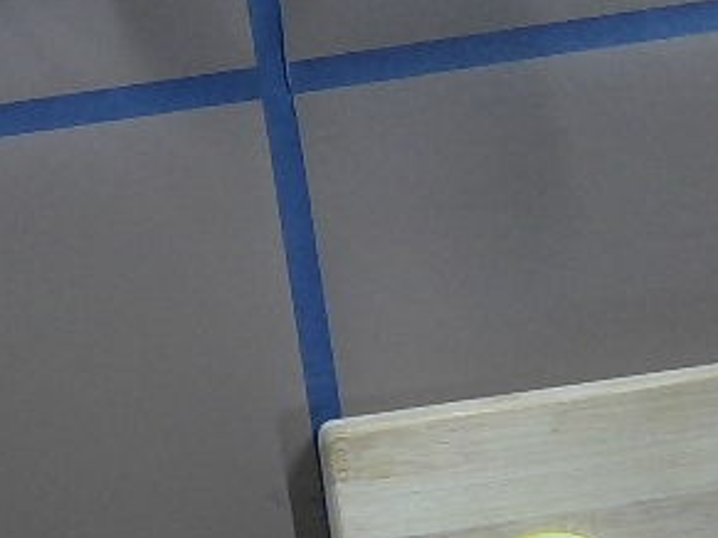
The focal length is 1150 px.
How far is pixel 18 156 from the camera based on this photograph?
35.4 cm

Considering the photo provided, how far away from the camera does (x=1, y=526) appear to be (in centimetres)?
34.9

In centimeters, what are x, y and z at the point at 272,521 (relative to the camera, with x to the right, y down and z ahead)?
(-2.7, 8.0, 35.8)

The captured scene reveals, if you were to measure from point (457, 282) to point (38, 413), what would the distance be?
13.8 centimetres

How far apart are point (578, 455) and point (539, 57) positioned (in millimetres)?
125

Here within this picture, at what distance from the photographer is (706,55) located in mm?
378

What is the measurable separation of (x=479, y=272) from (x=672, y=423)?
0.075 m

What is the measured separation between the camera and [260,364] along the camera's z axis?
0.360 metres

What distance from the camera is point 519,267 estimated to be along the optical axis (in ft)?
1.212

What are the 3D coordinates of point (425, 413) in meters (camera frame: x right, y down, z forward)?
(0.021, 0.045, 0.355)

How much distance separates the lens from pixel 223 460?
358 millimetres

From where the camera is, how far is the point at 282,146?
0.363 m

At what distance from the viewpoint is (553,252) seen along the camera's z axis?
371 millimetres

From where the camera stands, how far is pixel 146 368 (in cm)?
35.6

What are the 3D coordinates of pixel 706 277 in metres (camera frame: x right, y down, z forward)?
(0.110, 0.003, 0.376)

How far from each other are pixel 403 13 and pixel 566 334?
0.373 feet

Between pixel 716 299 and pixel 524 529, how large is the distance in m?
0.097

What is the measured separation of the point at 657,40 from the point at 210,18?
14.1 centimetres
